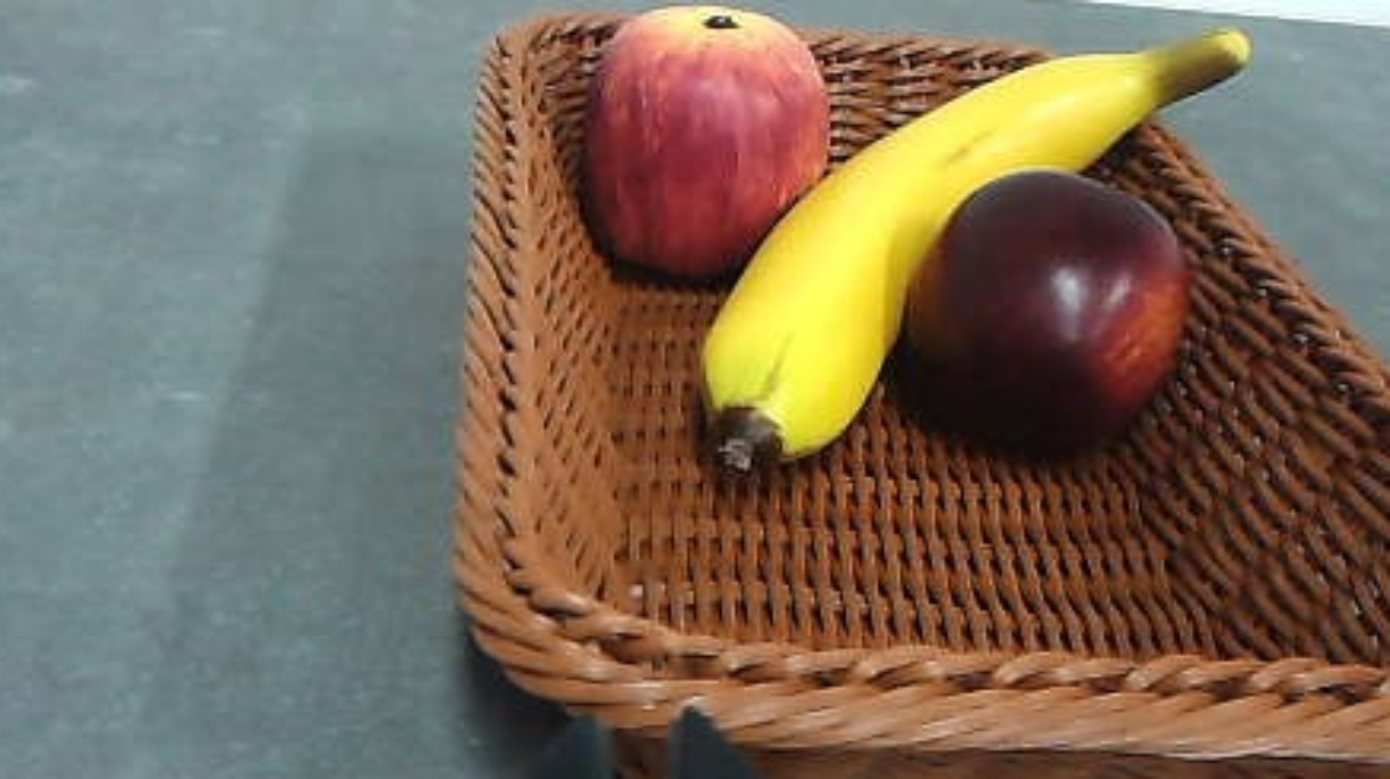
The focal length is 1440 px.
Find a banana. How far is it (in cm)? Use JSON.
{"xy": [904, 230], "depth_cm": 36.9}
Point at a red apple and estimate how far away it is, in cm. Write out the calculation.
Pixel: (704, 135)
Endpoints: (706, 7), (706, 278)
Size in the image = 278 - 7 = 271 px
Real size ~ 7.4 cm
Depth = focal length * real size / size in the image = 1440 * 7.4 / 271 = 39.3 cm
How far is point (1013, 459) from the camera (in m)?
0.358
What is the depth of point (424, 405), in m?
0.369
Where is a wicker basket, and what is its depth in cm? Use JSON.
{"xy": [1032, 662], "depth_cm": 21.7}
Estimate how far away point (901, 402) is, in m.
0.374
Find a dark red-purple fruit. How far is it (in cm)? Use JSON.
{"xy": [1054, 303], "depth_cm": 32.8}
